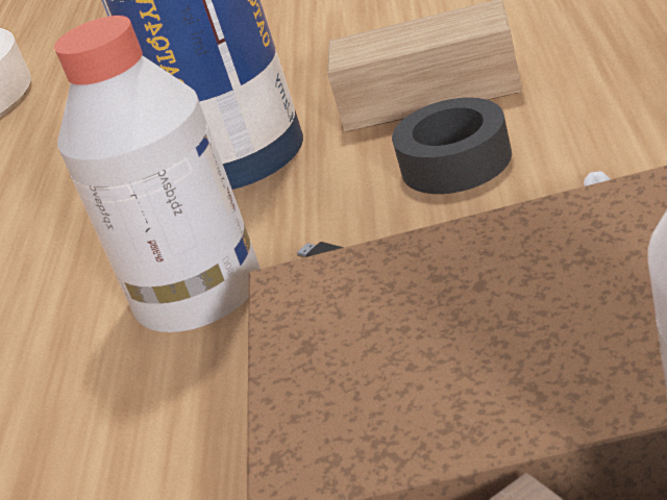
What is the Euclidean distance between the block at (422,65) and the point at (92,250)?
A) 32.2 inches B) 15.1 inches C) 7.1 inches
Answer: C) 7.1 inches
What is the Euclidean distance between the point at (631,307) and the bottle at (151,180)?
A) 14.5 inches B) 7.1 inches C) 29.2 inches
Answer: B) 7.1 inches
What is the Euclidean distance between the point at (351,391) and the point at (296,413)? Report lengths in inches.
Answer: 0.7 inches
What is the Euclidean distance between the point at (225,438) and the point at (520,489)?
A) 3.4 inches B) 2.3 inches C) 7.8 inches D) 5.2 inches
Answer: D) 5.2 inches
